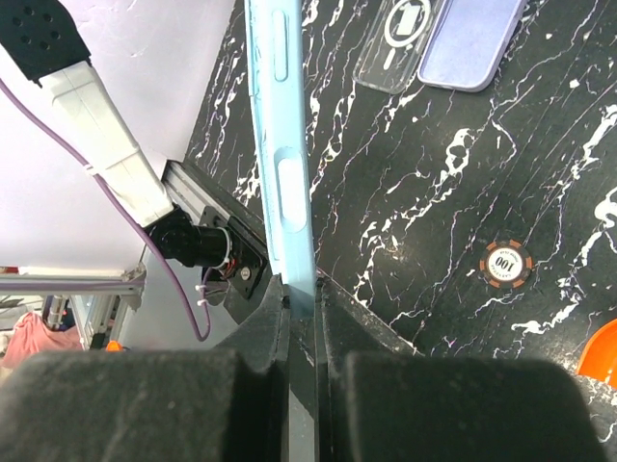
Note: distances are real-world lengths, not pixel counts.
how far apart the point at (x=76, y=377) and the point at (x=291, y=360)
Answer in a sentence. From the point at (x=76, y=377) to the point at (x=291, y=360) it is 4.5 cm.
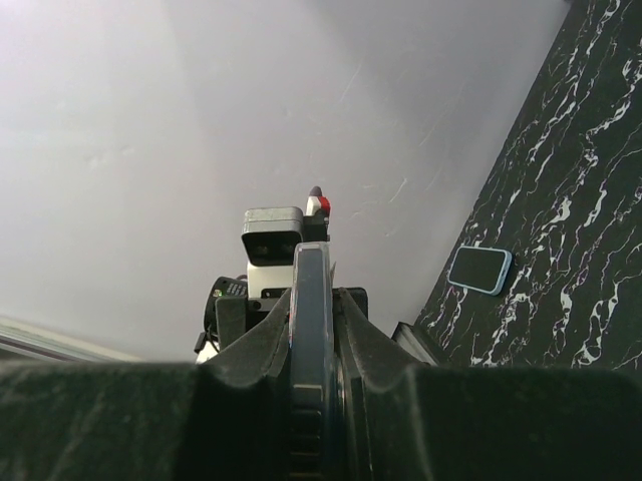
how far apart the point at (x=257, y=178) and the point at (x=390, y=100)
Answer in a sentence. From the point at (x=257, y=178) to the point at (x=390, y=100) it is 30.8 cm.
